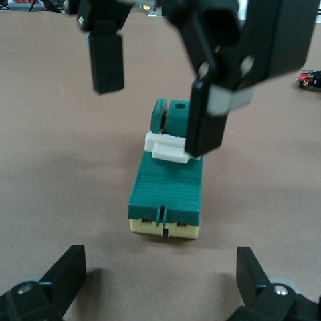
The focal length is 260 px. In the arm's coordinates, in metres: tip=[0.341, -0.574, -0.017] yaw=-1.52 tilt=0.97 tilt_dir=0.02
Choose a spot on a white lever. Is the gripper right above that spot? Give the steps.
White lever: pixel (169, 148)
Spot straight below the gripper: (160, 261)
Error right in the picture ≈ 0.004 m
Error up in the picture ≈ 0.048 m
Picture right, in the arm's axes = (cos(yaw), sin(yaw)) = (cos(-1.52), sin(-1.52)) = (0.051, -0.999)
Picture up, in the arm's axes = (-sin(yaw), cos(yaw)) = (0.999, 0.051)
Move = error right * picture right + error up * picture up = 0.004 * (0.051, -0.999) + 0.048 * (0.999, 0.051) = (0.048, -0.002) m
New position = tip + move = (0.341, -0.574) + (0.048, -0.002) = (0.389, -0.576) m
Length of the move = sqrt(0.048^2 + (-0.002)^2) = 0.048 m
Lined up (within 0.02 m)? 0.048 >= 0.02, so no
